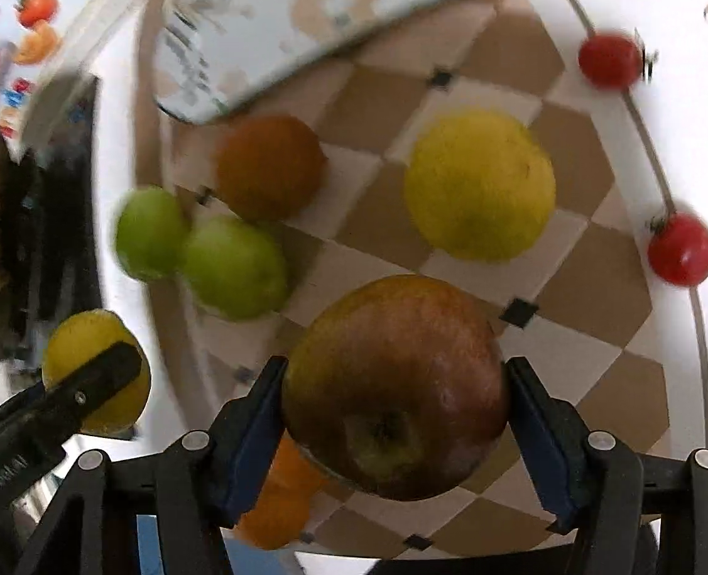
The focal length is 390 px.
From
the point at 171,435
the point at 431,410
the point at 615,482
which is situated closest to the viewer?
the point at 615,482

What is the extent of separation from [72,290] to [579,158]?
0.454 metres

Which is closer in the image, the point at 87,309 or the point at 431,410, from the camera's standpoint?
the point at 431,410

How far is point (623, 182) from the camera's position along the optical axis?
0.130 meters

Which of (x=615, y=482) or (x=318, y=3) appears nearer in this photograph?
(x=615, y=482)

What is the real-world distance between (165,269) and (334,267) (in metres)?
0.105

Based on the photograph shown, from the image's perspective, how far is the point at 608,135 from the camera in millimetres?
131

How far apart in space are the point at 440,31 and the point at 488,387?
0.561 feet

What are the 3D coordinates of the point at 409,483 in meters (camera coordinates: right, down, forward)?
(0.012, 0.047, 0.084)

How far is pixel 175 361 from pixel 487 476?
8.64 inches

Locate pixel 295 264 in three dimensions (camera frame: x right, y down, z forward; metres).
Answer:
(-0.031, -0.012, 0.205)

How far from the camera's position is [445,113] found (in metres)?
0.164

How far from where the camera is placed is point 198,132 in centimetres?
24.1

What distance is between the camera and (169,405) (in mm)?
271

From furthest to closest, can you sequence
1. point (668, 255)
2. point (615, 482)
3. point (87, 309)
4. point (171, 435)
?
point (87, 309) → point (171, 435) → point (668, 255) → point (615, 482)

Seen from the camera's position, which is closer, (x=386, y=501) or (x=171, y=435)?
(x=386, y=501)

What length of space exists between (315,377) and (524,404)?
5.1 cm

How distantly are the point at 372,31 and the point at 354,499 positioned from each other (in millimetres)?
260

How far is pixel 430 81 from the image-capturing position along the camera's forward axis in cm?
16.6

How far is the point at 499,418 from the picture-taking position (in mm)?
87

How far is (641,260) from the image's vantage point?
0.128m

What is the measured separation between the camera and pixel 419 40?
6.56 inches

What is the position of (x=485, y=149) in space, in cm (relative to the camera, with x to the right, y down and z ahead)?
(4.1, -4.4, 11.3)
